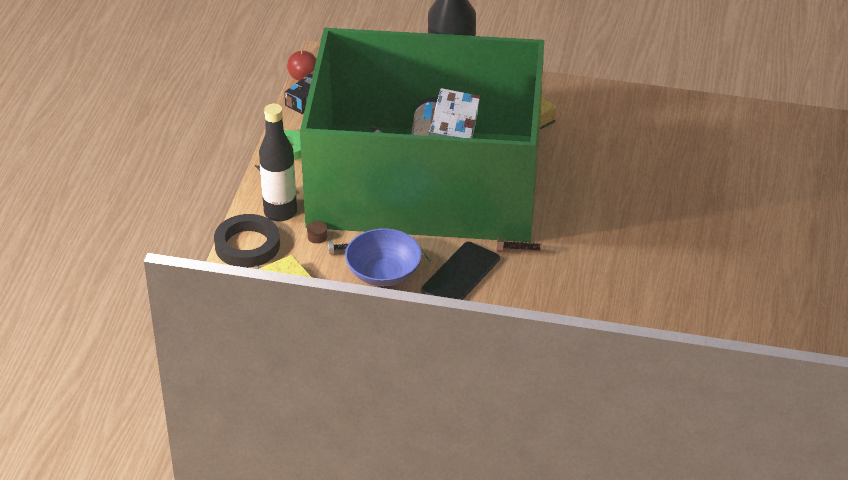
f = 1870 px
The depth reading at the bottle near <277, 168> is 3.3 m.
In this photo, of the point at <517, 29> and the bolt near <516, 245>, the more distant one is the point at <517, 29>.
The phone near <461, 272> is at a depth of 3.2 m.
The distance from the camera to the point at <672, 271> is 3.2 m.
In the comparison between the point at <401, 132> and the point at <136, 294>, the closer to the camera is the point at <401, 132>.
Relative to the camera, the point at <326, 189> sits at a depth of 3.3 m.
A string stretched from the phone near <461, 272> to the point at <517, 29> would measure 1.7 m.
